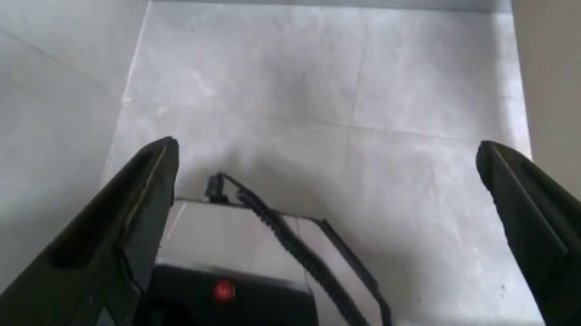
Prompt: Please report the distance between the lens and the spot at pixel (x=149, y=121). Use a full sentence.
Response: The spot at pixel (x=149, y=121) appears at a camera distance of 90 centimetres.

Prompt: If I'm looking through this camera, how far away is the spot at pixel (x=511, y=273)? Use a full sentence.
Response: The image puts the spot at pixel (x=511, y=273) at a depth of 67 centimetres.

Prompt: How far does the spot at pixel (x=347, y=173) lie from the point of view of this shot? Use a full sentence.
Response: The image puts the spot at pixel (x=347, y=173) at a depth of 77 centimetres.

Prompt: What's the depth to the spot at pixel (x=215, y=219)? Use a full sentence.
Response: The z-distance from the camera to the spot at pixel (x=215, y=219) is 58 centimetres.

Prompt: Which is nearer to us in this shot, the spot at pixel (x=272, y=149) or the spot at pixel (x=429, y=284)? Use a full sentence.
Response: Between the spot at pixel (x=272, y=149) and the spot at pixel (x=429, y=284), the one more in the foreground is the spot at pixel (x=429, y=284).

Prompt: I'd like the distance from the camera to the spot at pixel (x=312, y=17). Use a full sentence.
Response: The spot at pixel (x=312, y=17) has a depth from the camera of 83 centimetres.

